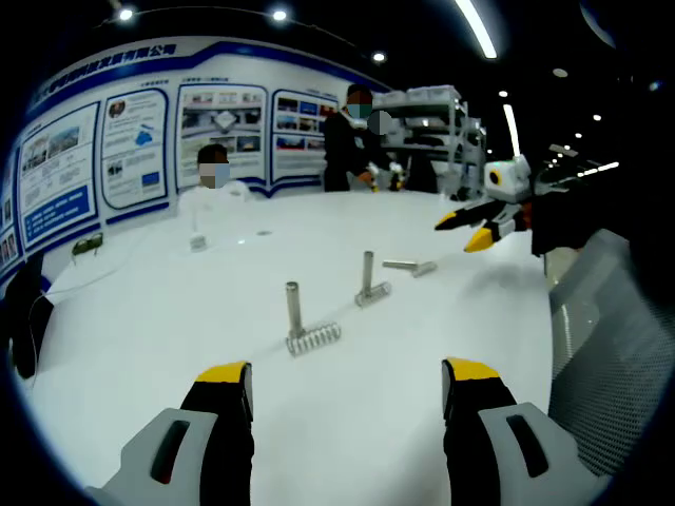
What's the camera depth reading for the spot at pixel (x=187, y=252)? (Unit: inches) Reply in plain English.
15.9 in, roughly.

Give me the depth of the spot at pixel (x=158, y=313). (Unit: inches) Reply in plain English.
Looks like 8.3 in.

Taking 59 in as the threshold, is the spot at pixel (x=504, y=113) beyond it from the camera?
yes

Is the spot at pixel (x=374, y=335) nearer the camera than the spot at pixel (x=426, y=421), or is it the reverse? Reply in plain English.
The spot at pixel (x=426, y=421), it seems.

Find the distance between the spot at pixel (x=291, y=421) and the camera. (Unit: inches) Reply in plain English.
About 4.9 in.

What's the depth of the spot at pixel (x=277, y=158) in this frame? (Unit: inches) Reply in plain English.
About 85.5 in from the camera.

The spot at pixel (x=277, y=158) and the spot at pixel (x=187, y=252): distance? (Unit: inches) Reply in plain English.
My estimate is 82.6 in.

